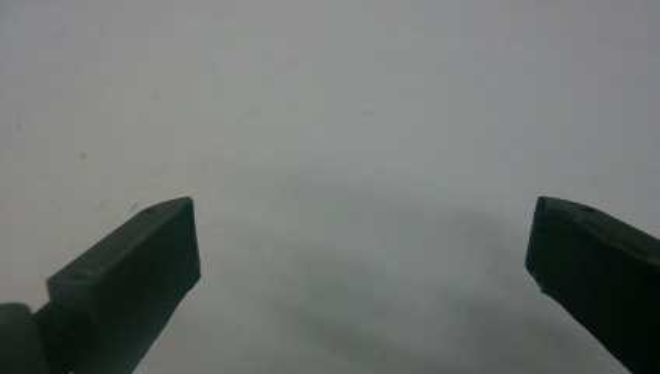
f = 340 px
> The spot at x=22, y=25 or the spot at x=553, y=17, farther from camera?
The spot at x=22, y=25 is more distant.
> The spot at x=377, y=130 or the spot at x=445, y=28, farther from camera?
The spot at x=445, y=28 is more distant.
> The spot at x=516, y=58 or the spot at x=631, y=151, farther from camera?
The spot at x=516, y=58 is more distant.
